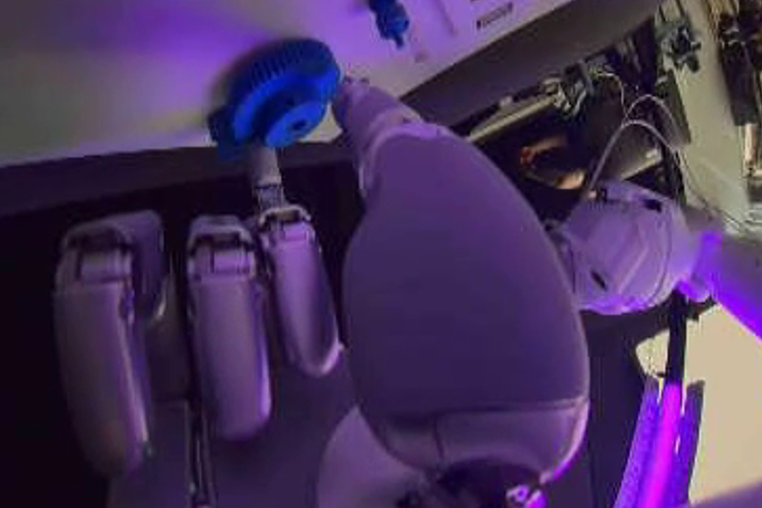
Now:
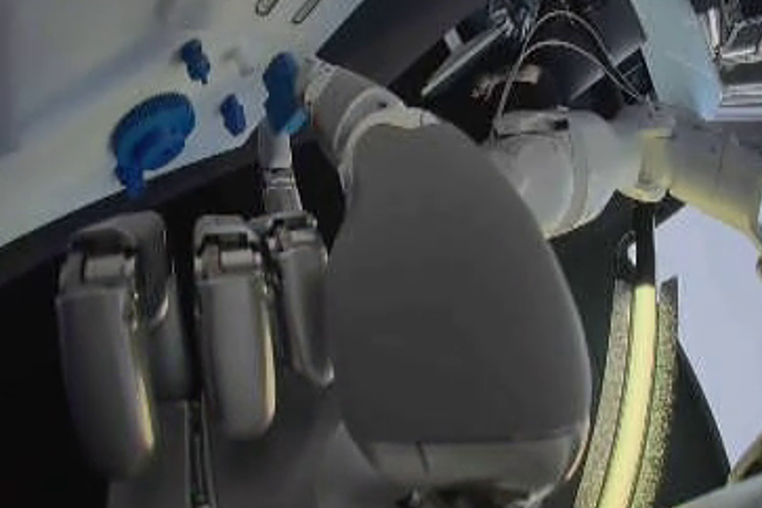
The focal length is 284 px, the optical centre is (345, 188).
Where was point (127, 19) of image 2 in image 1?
out of view
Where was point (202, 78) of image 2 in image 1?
[396, 37]
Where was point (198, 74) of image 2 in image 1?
[391, 31]
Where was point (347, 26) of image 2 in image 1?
[485, 51]
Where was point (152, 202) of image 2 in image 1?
[213, 173]
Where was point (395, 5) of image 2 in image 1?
[522, 46]
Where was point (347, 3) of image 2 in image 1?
[507, 27]
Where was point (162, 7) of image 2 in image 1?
out of view
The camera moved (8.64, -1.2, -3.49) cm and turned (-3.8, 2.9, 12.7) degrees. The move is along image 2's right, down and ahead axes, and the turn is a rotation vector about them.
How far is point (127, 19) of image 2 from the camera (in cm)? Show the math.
Same point in image 1: out of view, so can't triangulate
Depth ≈ 9.6 cm
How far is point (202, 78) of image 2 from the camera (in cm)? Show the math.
Same point in image 1: (396, 37)
Lens distortion: too large to triangulate
Depth ≈ 14.7 cm
